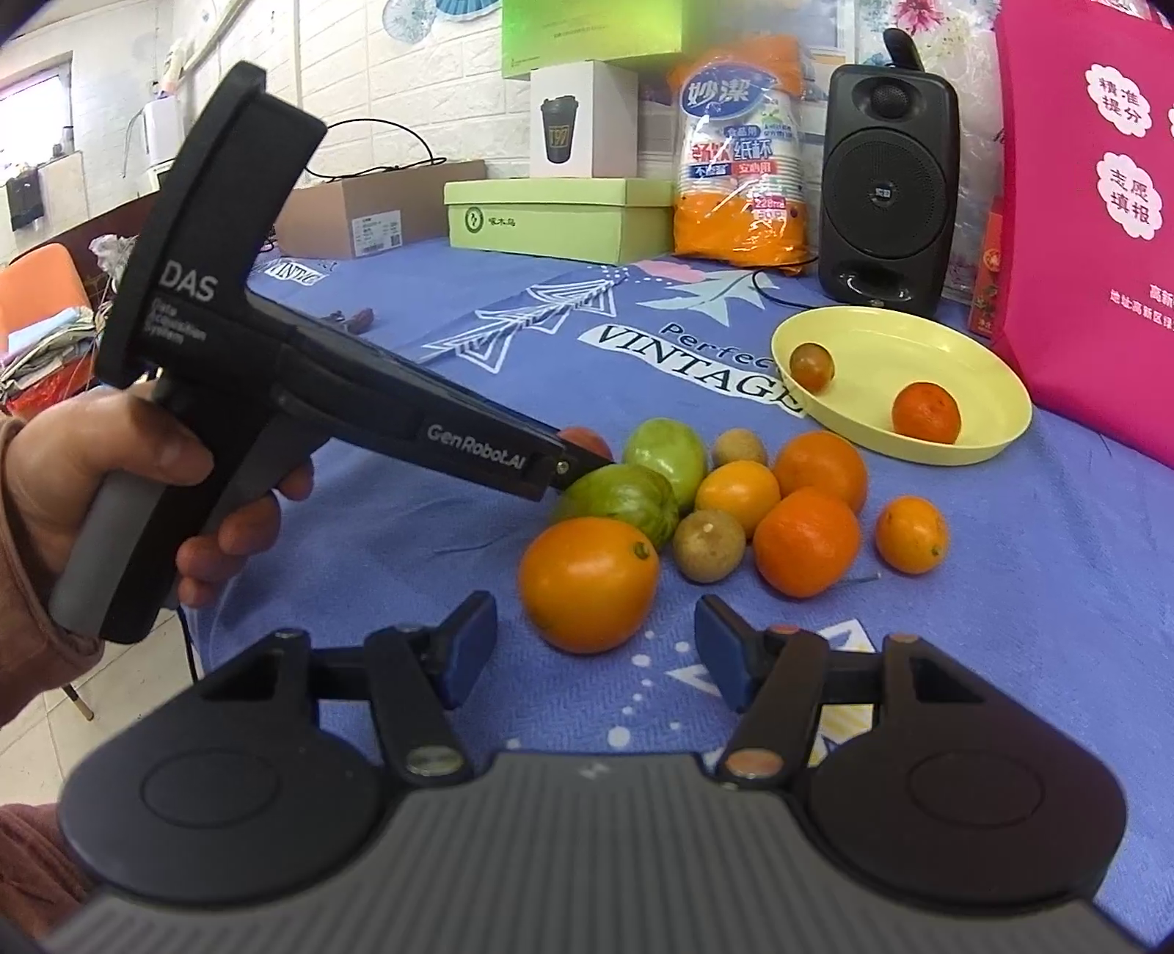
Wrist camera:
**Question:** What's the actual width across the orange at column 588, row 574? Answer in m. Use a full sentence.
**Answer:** The real-world width of the orange at column 588, row 574 is close to 0.041 metres.

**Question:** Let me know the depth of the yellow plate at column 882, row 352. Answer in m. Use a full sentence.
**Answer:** In camera coordinates, the yellow plate at column 882, row 352 has a depth of 0.363 metres.

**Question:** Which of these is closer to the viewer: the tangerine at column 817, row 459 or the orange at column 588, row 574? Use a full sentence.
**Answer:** Of the tangerine at column 817, row 459 and the orange at column 588, row 574, the one in front from the camera's view is the orange.

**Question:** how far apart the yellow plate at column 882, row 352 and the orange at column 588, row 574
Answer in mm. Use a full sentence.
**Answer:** The distance from the yellow plate at column 882, row 352 to the orange at column 588, row 574 is 327 millimetres.

